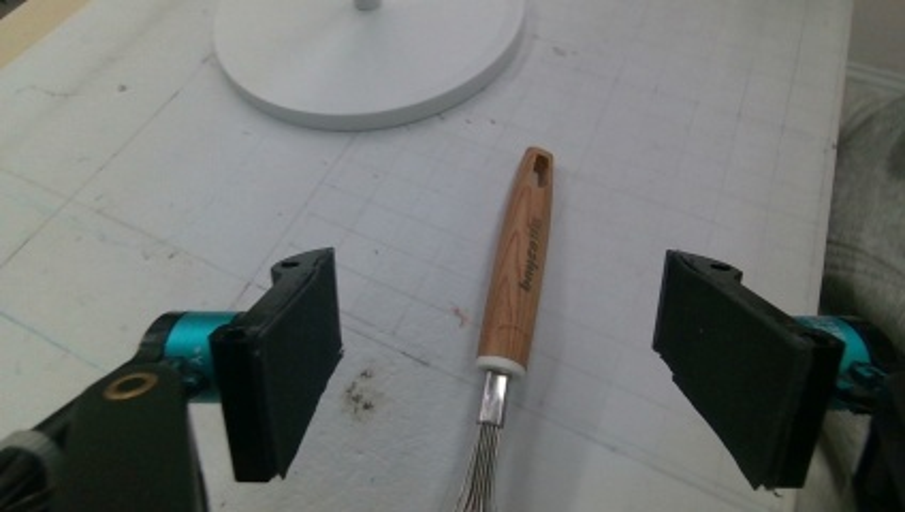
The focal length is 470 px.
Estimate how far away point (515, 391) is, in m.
0.197
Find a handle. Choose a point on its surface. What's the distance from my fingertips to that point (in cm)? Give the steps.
Where the fingertips would meet: at (492, 286), depth ≈ 11.4 cm
Handle: at (513, 295), depth ≈ 19.2 cm
Forward = object depth - fingertip depth = 19.2 - 11.4 = 7.8 cm
Right of the fingertips ≈ 1.6 cm
Down from the fingertips ≈ 0.9 cm
Straight-line distance = √(forward² + right² + down²) = √(7.8² + 1.6² + 0.9²) = 8.0 cm
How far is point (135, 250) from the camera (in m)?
0.239
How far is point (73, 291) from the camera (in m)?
0.229
